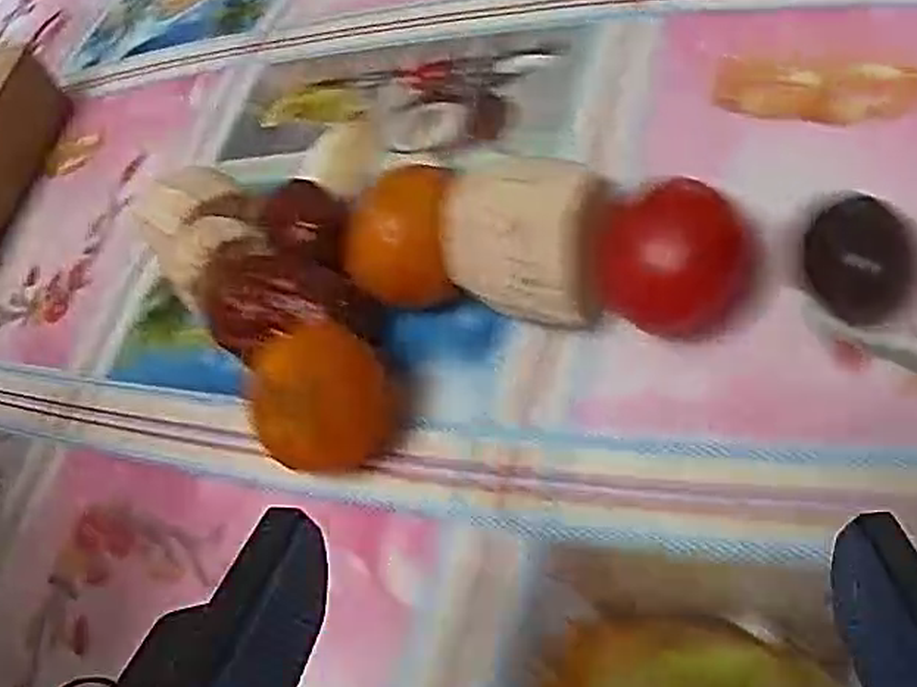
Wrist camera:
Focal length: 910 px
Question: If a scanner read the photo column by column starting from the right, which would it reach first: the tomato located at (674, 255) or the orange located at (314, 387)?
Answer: the tomato

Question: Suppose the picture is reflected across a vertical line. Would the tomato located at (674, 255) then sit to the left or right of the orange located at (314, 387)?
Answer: left

